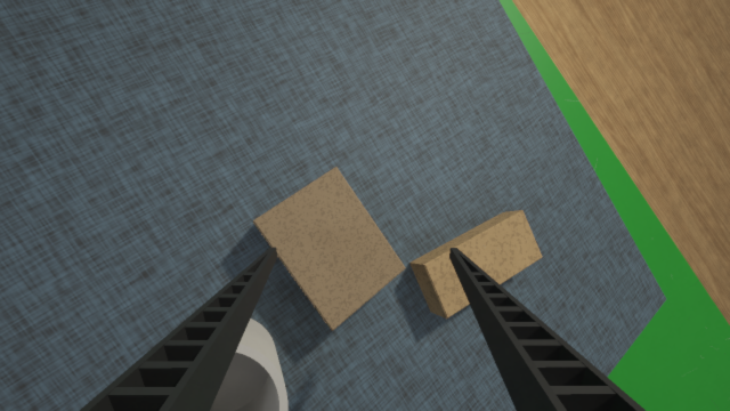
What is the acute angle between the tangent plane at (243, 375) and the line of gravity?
90°
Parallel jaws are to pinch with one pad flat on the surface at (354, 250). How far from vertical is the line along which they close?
0°
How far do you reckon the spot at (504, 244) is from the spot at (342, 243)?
11.7 cm
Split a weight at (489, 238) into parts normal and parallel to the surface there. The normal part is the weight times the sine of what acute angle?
89°
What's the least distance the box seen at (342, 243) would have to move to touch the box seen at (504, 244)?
1.5 cm
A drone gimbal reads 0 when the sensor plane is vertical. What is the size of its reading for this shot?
71°
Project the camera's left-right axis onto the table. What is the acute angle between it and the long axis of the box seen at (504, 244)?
25°
